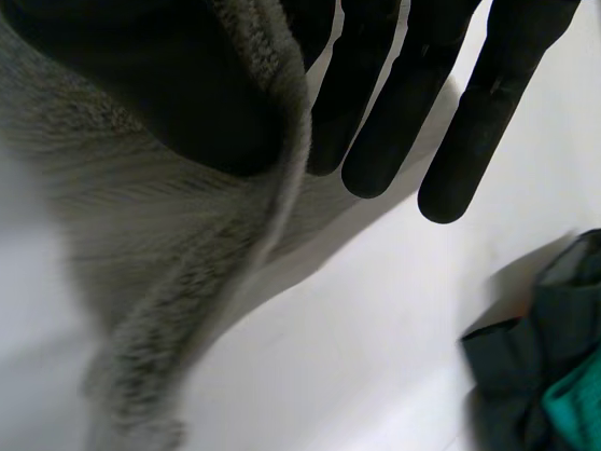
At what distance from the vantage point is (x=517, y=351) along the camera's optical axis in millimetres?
280

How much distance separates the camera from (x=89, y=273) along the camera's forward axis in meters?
0.167

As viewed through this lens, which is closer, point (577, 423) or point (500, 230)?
point (577, 423)

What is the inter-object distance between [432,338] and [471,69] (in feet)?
0.707

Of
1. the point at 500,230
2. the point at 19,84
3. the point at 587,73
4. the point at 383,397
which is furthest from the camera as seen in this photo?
the point at 587,73

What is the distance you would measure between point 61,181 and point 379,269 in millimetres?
182

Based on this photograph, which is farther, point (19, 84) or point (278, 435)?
point (278, 435)

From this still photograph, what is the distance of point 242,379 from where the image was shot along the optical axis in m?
0.211

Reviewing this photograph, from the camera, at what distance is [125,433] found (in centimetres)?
17.4

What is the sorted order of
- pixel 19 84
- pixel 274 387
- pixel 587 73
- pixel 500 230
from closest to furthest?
pixel 19 84 → pixel 274 387 → pixel 500 230 → pixel 587 73

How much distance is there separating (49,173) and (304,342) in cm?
14.7

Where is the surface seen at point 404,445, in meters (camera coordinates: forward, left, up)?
(0.275, -0.067, -0.141)

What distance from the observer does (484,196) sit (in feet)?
1.116

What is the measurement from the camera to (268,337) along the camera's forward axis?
22.0 centimetres

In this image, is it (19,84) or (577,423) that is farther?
(577,423)

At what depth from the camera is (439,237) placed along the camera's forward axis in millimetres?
305

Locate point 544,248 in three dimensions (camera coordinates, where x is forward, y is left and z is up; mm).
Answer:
(398, -234, -22)

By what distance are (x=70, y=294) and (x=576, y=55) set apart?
1.859 feet

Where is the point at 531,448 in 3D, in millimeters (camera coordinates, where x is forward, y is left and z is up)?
(275, -150, -145)

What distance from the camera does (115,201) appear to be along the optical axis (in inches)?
6.56

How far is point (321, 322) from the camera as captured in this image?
0.240m

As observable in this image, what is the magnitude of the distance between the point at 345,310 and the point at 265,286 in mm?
57

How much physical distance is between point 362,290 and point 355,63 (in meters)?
0.160
